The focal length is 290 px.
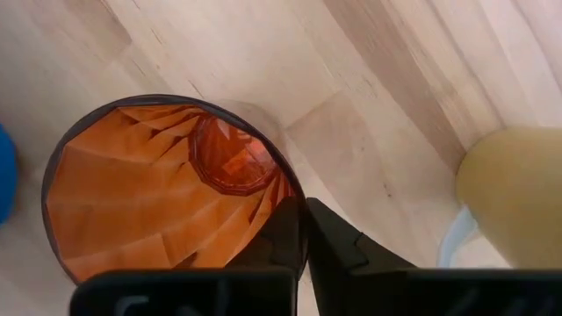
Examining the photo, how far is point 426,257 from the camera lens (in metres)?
0.22

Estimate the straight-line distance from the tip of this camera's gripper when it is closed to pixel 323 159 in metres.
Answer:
0.10

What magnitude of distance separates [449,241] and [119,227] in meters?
0.23

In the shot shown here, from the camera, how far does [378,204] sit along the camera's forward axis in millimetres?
212

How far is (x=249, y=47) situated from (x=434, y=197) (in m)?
0.17

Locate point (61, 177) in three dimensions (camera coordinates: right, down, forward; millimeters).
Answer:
(-82, 6, 105)

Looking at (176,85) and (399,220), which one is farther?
(399,220)

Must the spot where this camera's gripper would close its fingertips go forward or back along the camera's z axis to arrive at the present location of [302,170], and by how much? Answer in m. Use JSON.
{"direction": "forward", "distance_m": 0.097}

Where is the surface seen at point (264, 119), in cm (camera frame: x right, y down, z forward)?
(-1.0, -2.8, 19.6)

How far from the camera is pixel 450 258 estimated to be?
0.734 ft

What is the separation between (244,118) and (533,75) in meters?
0.19

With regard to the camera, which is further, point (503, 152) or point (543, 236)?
point (503, 152)

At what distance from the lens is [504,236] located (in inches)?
6.24

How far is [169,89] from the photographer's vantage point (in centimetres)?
19.2

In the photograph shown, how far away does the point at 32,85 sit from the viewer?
0.20 m

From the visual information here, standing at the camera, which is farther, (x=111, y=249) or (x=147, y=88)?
(x=147, y=88)

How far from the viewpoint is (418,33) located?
17.6 centimetres

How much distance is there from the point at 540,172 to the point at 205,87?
0.649 ft

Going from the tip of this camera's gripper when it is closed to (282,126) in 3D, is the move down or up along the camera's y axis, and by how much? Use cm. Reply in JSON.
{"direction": "up", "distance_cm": 4.2}

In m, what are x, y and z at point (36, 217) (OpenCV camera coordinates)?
(-0.197, 0.046, 0.227)

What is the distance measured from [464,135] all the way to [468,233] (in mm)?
79

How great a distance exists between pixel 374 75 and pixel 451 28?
53 millimetres

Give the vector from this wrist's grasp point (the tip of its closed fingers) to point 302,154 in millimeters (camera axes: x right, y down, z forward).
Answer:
(6, -23, 93)

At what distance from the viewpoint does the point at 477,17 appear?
17.2 cm

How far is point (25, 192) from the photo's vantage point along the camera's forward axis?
8.72 inches
